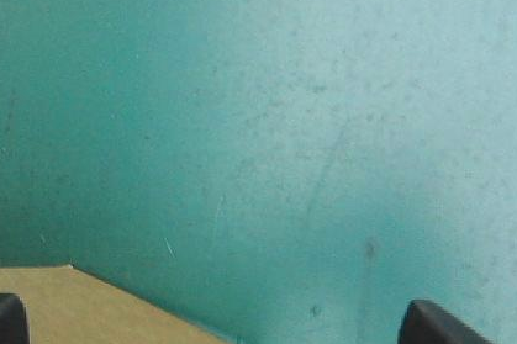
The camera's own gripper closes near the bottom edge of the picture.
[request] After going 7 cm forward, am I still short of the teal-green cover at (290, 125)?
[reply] Yep
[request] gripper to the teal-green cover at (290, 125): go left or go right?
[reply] Right
